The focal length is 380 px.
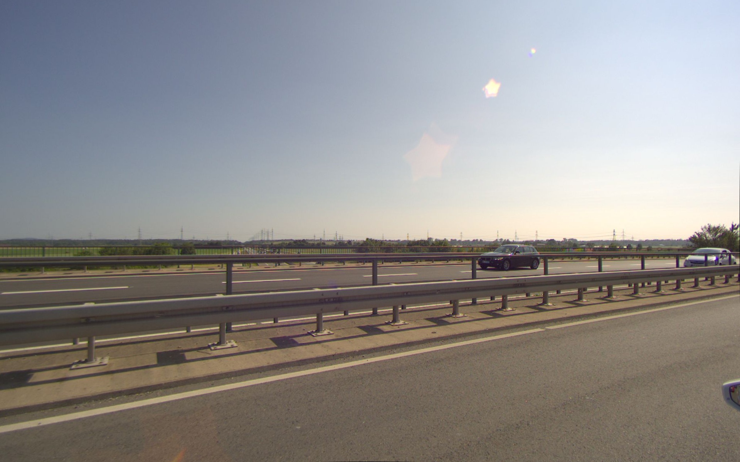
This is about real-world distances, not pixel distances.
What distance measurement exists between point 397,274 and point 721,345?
12210 millimetres

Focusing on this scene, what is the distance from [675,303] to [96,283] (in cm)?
1663

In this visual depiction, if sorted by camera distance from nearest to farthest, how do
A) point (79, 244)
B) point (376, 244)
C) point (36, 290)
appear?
1. point (36, 290)
2. point (79, 244)
3. point (376, 244)

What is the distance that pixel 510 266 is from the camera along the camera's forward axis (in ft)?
74.6

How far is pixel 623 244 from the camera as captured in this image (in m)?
40.4

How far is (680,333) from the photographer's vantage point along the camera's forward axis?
239 inches

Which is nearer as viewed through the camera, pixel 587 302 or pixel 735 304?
pixel 587 302

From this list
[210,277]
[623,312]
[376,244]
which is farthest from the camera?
[376,244]

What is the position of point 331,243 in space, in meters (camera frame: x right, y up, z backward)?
(-2.44, -0.58, -22.50)

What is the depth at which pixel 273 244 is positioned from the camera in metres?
20.7

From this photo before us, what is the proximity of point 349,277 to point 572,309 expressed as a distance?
946 centimetres

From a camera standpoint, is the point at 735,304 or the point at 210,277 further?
the point at 210,277

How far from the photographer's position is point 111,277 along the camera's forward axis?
1393 centimetres

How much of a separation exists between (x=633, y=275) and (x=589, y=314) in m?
3.29

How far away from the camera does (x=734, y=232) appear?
60588 millimetres

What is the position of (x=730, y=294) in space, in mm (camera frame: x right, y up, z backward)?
(10011, -1632, -10635)

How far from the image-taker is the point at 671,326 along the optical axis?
6463mm

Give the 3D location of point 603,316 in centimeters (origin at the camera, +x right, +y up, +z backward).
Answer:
(448, -154, -737)

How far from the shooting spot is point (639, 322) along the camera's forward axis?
6874 mm

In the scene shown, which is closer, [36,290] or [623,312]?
[623,312]

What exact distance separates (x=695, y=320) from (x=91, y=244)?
20565 mm

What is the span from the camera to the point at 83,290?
1101 centimetres

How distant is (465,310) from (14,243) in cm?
1797
